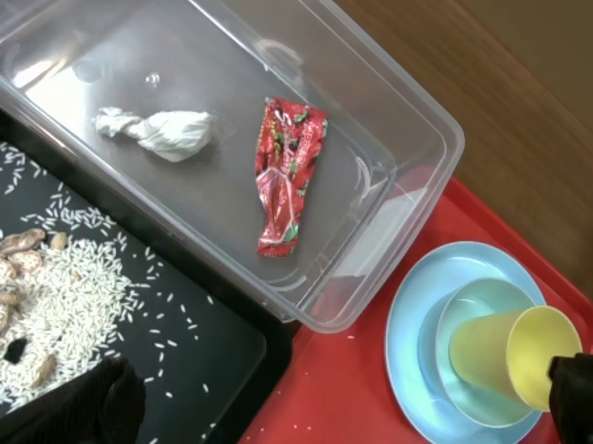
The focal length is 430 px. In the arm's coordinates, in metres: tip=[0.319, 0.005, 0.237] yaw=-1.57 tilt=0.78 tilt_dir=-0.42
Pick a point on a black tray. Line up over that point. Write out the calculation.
Black tray: pixel (236, 359)
Going straight down, the gripper lands at: (221, 347)
Gap right in the image ≈ 0.012 m
Gap up in the image ≈ -0.008 m
Image right, in the arm's axes = (cos(yaw), sin(yaw)) = (cos(-1.57), sin(-1.57)) = (0.001, -1.000)
Image up, in the arm's axes = (-sin(yaw), cos(yaw)) = (1.000, 0.001)
Move = gap right × image right + gap up × image up = 0.012 × (0.001, -1.000) + (-0.008) × (1.000, 0.001) = (-0.008, -0.012) m
Target = tip + move = (0.319, 0.005) + (-0.008, -0.012) = (0.311, -0.007) m
Distance to move = √((-0.008)² + (-0.012)²) = 0.014 m
Lined up before the move (within 0.02 m)? 0.014 < 0.02, so yes
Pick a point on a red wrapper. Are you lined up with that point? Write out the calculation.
Red wrapper: pixel (291, 135)
Going straight down, the gripper lands at: (221, 347)
Gap right in the image ≈ 0.043 m
Gap up in the image ≈ 0.173 m
Image right, in the arm's axes = (cos(yaw), sin(yaw)) = (cos(-1.57), sin(-1.57)) = (0.001, -1.000)
Image up, in the arm's axes = (-sin(yaw), cos(yaw)) = (1.000, 0.001)
Move = gap right × image right + gap up × image up = 0.043 × (0.001, -1.000) + 0.173 × (1.000, 0.001) = (0.173, -0.043) m
Target = tip + move = (0.319, 0.005) + (0.173, -0.043) = (0.492, -0.038) m
Distance to move = √(0.173² + (-0.043)²) = 0.178 m
Lined up (within 0.02 m)? 0.178 ≥ 0.02, so no
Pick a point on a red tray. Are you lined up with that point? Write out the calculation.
Red tray: pixel (330, 420)
Going straight down, the gripper lands at: (221, 347)
Gap right in the image ≈ 0.087 m
Gap up in the image ≈ -0.056 m
Image right, in the arm's axes = (cos(yaw), sin(yaw)) = (cos(-1.57), sin(-1.57)) = (0.001, -1.000)
Image up, in the arm's axes = (-sin(yaw), cos(yaw)) = (1.000, 0.001)
Move = gap right × image right + gap up × image up = 0.087 × (0.001, -1.000) + (-0.056) × (1.000, 0.001) = (-0.056, -0.087) m
Target = tip + move = (0.319, 0.005) + (-0.056, -0.087) = (0.263, -0.082) m
Distance to move = √((-0.056)² + (-0.087)²) = 0.103 m
Lined up (within 0.02 m)? 0.103 ≥ 0.02, so no
